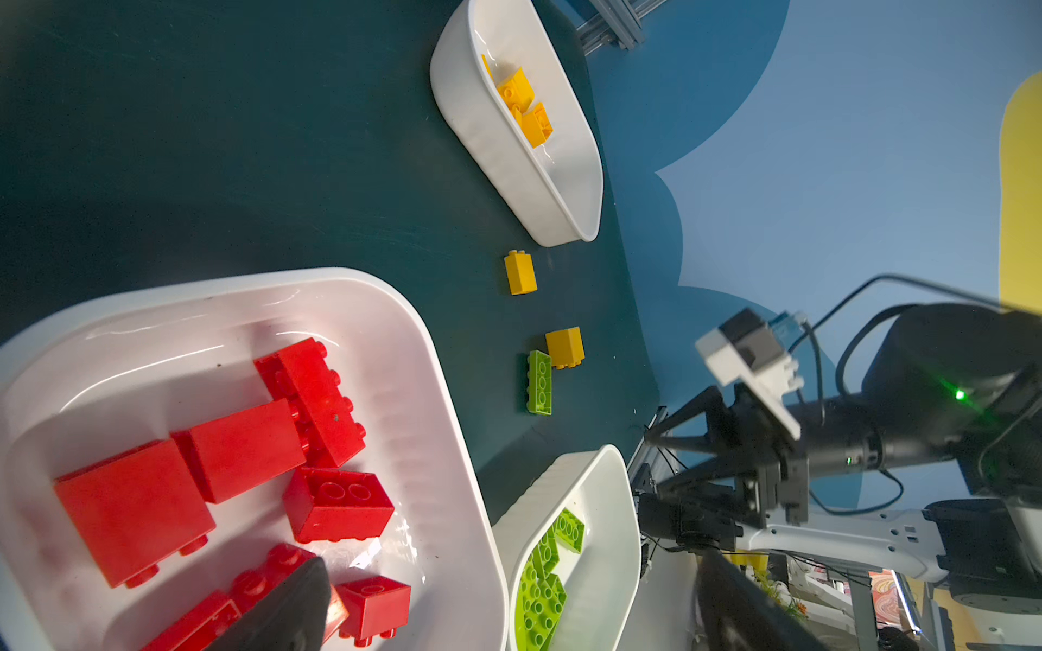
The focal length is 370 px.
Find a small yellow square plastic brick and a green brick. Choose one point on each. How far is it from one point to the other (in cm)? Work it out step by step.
Small yellow square plastic brick: at (519, 261), depth ≈ 38.6 cm
Green brick: at (540, 381), depth ≈ 39.7 cm
Offset across the image ≈ 12.1 cm
Depth offset = 39.7 − 38.6 = 1.1 cm
Total distance = √(offset across the image² + depth offset²) = √(12.1² + 1.1²) = 12.1 cm
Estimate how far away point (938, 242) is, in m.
0.557
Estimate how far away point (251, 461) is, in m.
0.161
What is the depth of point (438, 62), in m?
0.312
